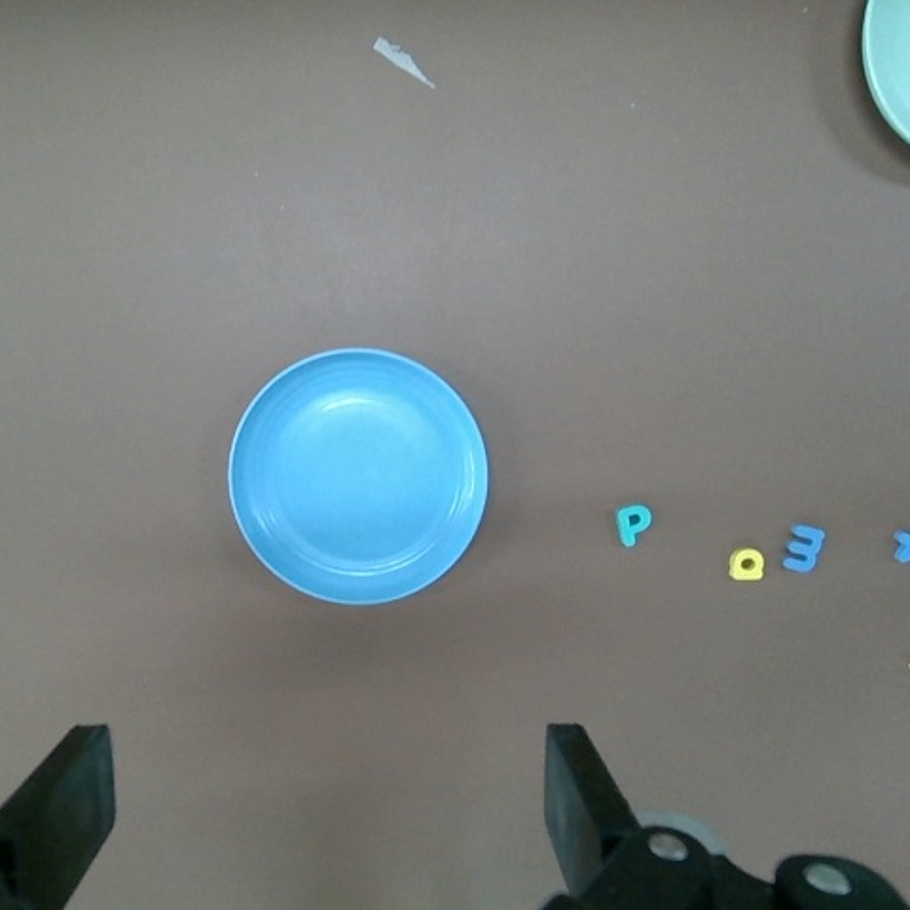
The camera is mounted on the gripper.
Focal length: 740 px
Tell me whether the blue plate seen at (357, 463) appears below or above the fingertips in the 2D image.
above

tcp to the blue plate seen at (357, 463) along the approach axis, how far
approximately 41.6 centimetres

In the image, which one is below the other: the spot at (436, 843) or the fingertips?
the spot at (436, 843)

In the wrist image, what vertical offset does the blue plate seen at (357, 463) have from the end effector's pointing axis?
up by 2.6 centimetres

